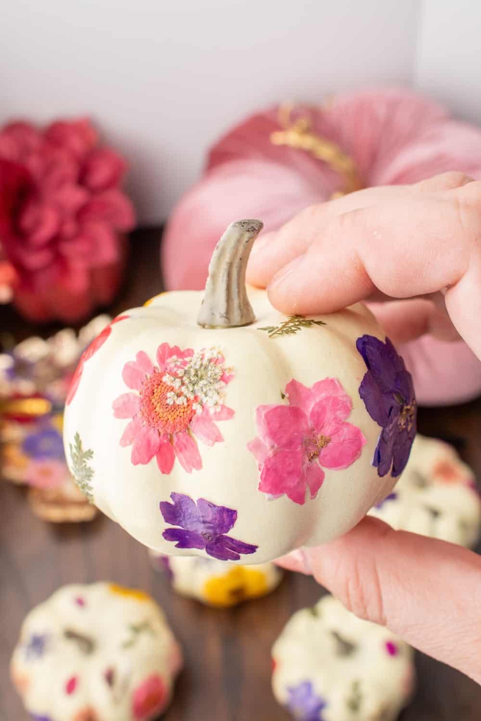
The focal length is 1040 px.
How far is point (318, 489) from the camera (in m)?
0.244
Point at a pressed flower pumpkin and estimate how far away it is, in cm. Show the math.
Pixel: (237, 419)
Edges: (67, 422), (413, 414)
Size in pixels = √((413 - 67)² + (422 - 414)²) = 346 px
Real size ≈ 8.2 cm
Depth = focal length · real size / size in pixels = 1040 · 8.2 / 346 = 24.6 cm
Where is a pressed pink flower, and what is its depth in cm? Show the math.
Pixel: (173, 405)
Edges: (145, 463), (200, 350)
Size in pixels = √((200 - 145)² + (463 - 350)²) = 126 px
Real size ≈ 2.9 cm
Depth = focal length · real size / size in pixels = 1040 · 2.9 / 126 = 23.9 cm
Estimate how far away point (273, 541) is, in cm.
24.5
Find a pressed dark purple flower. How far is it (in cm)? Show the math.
Pixel: (388, 403)
Edges: (377, 338), (398, 474)
Size in pixels = √((398 - 377)² + (474 - 338)²) = 138 px
Real size ≈ 3.4 cm
Depth = focal length · real size / size in pixels = 1040 · 3.4 / 138 = 25.6 cm
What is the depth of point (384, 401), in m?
0.251
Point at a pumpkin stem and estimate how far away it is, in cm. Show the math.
Pixel: (230, 279)
Edges: (219, 327), (241, 221)
Size in pixels = √((241 - 219)² + (327 - 221)²) = 108 px
Real size ≈ 2.6 cm
Depth = focal length · real size / size in pixels = 1040 · 2.6 / 108 = 25.0 cm
